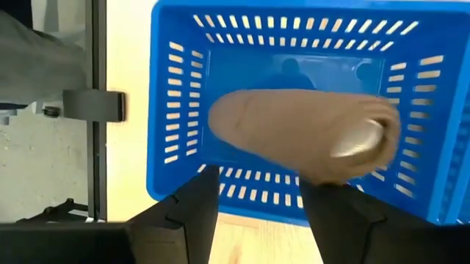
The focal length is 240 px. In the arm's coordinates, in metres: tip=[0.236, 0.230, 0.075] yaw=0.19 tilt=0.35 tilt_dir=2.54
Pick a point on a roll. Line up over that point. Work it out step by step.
Roll: at (289, 125)
Where the gripper would land: (274, 147)
Gap right in the picture: about 0.014 m
Gap up in the picture: about 0.024 m
Picture right, in the arm's axes = (cos(yaw), sin(yaw)) = (cos(0.19), sin(0.19)) = (0.982, 0.189)
Picture up, in the arm's axes = (-sin(yaw), cos(yaw)) = (-0.189, 0.982)
Move = gap right * picture right + gap up * picture up = 0.014 * (0.982, 0.189) + 0.024 * (-0.189, 0.982) = (0.009, 0.026) m
Goal = tip + move = (0.236, 0.230) + (0.009, 0.026) = (0.245, 0.256) m
Distance to move = sqrt(0.009^2 + 0.026^2) = 0.028 m
Lined up to begin with (within 0.02 m)? 0.028 >= 0.02, so no
